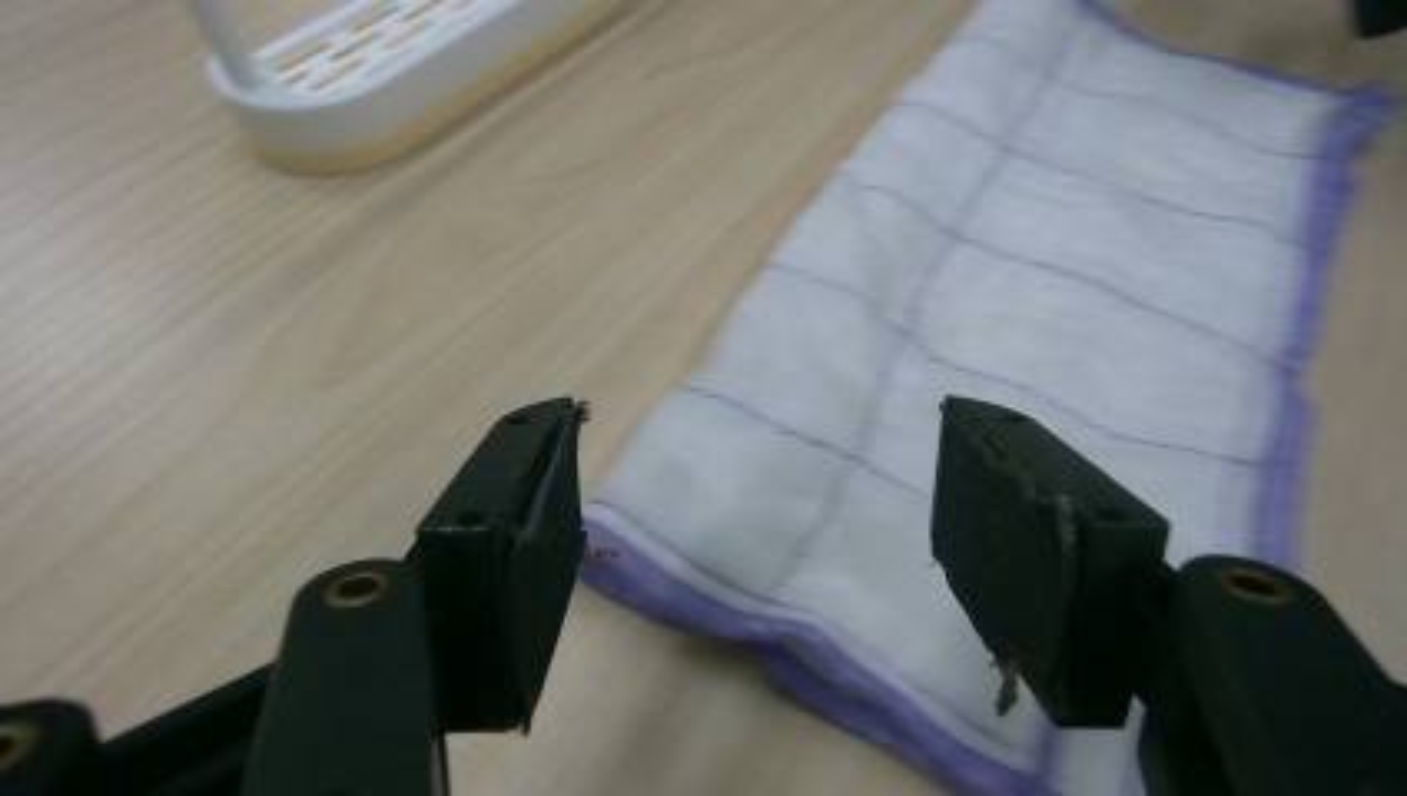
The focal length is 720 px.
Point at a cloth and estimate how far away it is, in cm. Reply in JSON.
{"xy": [1053, 257], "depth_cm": 21.3}
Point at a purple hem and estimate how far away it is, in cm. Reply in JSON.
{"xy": [841, 691], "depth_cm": 14.2}
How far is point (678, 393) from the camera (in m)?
0.183
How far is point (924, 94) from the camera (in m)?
0.258
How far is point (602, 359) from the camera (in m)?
0.189
